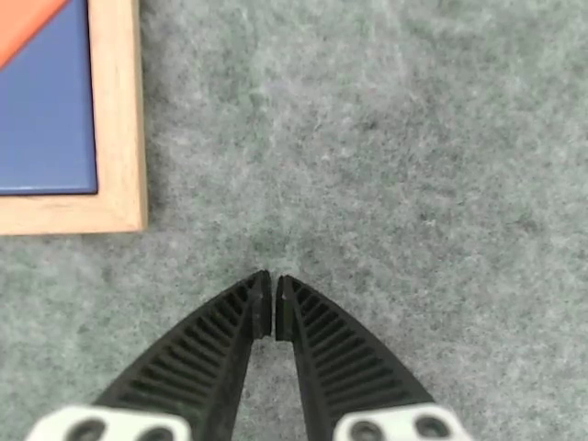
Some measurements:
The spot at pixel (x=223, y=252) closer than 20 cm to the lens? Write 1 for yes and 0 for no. 1
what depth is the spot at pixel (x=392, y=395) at 8.2 cm
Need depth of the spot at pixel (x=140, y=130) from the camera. 11.2 cm
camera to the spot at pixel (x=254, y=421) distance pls 13.0 cm
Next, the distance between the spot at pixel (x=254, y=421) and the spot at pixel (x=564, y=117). 13.7 cm
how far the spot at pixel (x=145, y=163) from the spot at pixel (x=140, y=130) 0.9 cm
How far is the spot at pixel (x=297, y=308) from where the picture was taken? 10.7 cm
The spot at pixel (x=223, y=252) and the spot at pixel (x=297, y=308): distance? 2.8 cm
